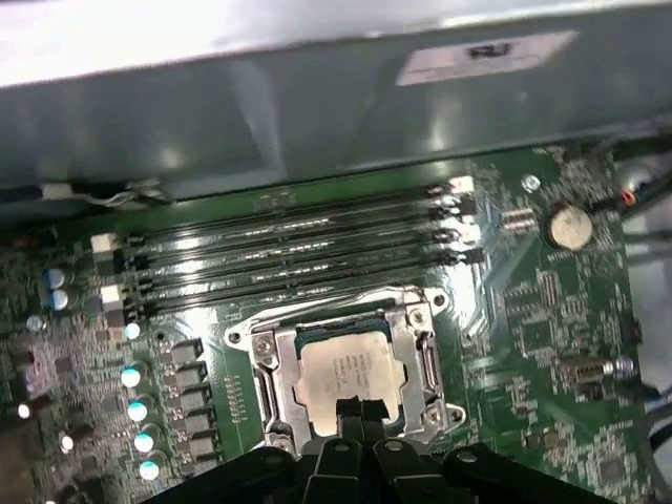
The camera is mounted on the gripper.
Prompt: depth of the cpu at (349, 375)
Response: 0.185 m

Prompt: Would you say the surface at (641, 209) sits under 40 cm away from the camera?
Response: yes

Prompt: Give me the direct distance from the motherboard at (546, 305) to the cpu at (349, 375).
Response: 0.102 m

